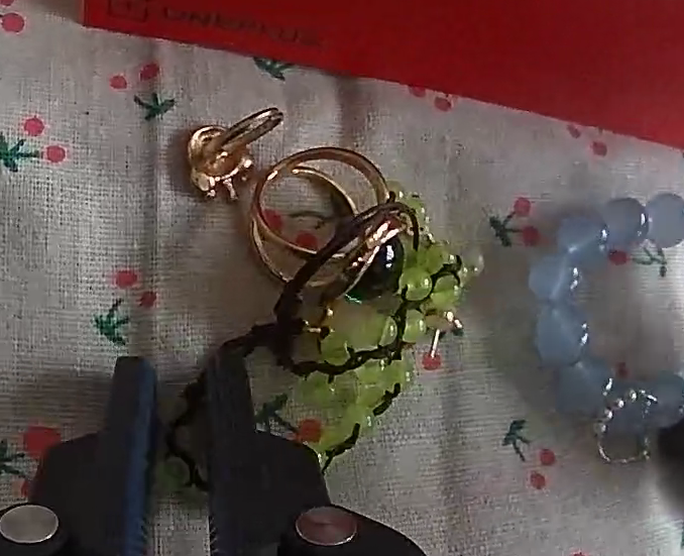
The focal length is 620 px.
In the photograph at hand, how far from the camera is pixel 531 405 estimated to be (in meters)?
0.14

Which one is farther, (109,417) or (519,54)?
(519,54)

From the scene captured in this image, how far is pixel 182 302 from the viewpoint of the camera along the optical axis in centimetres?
12.5

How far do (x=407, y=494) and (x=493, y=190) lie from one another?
2.52 inches

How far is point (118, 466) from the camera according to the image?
9.0cm

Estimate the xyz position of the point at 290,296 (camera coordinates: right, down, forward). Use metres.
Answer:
(-0.009, 0.003, 0.128)

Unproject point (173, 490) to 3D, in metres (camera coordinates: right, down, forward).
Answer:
(-0.026, 0.035, 0.115)

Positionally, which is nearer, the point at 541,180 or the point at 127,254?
the point at 127,254

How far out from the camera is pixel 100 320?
0.390 feet

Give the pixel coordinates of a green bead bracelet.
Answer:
(350, 344)

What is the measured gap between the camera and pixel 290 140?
0.14 m

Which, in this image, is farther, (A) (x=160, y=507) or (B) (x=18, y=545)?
(A) (x=160, y=507)

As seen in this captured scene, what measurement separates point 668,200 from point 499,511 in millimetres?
83

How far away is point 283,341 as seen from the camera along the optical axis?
5.03 inches

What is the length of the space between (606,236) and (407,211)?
0.180 ft

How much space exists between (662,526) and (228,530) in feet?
0.34

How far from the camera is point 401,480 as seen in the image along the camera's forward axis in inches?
5.09

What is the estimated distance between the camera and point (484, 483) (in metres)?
0.13
